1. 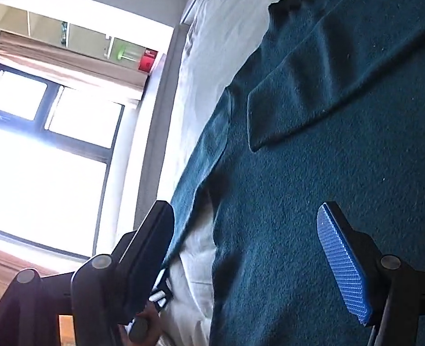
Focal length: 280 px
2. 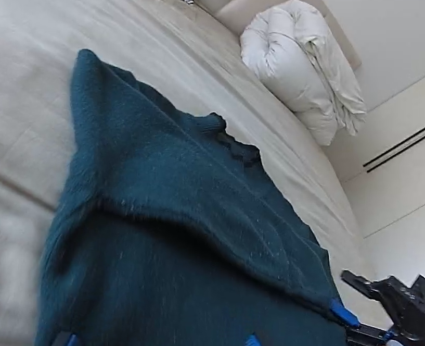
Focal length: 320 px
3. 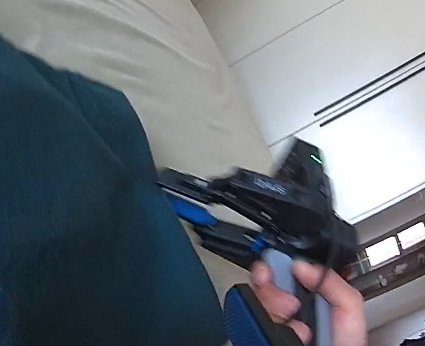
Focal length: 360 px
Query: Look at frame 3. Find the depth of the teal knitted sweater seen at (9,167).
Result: Roughly 16 cm
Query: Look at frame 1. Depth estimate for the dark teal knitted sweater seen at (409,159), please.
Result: Roughly 15 cm
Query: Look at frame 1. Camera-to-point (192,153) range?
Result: Roughly 57 cm
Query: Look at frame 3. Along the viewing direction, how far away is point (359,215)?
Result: Roughly 159 cm
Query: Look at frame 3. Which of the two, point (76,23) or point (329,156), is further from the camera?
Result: Point (329,156)
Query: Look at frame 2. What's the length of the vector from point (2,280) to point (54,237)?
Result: Roughly 3 cm
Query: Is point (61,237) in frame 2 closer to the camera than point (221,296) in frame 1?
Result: Yep
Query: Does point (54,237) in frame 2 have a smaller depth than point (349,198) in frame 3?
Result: Yep
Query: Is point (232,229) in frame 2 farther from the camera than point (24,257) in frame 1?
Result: Nope
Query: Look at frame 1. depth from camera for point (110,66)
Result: Roughly 262 cm
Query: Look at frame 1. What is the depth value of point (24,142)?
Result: Roughly 248 cm
